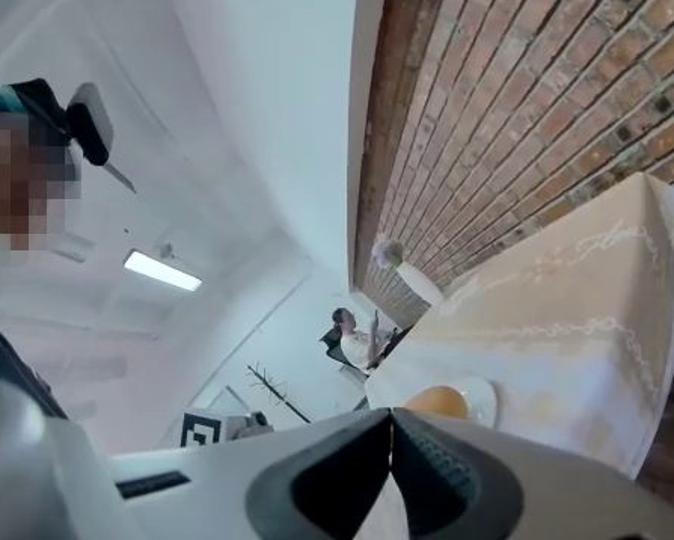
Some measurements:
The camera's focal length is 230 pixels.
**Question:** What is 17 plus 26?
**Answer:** 43

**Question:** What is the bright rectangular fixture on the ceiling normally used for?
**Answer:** It is used to light up the room.

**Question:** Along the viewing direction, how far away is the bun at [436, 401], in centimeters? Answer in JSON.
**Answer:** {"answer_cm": 19.2}

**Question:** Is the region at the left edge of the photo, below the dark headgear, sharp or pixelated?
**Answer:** Pixelated

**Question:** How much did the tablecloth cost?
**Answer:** Can't tell from the photo

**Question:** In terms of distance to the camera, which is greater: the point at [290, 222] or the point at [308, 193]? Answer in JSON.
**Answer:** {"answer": "point at [290, 222]"}

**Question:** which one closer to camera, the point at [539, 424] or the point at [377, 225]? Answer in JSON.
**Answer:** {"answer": "point at [539, 424]"}

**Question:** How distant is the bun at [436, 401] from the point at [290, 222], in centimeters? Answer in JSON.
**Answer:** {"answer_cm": 306.8}

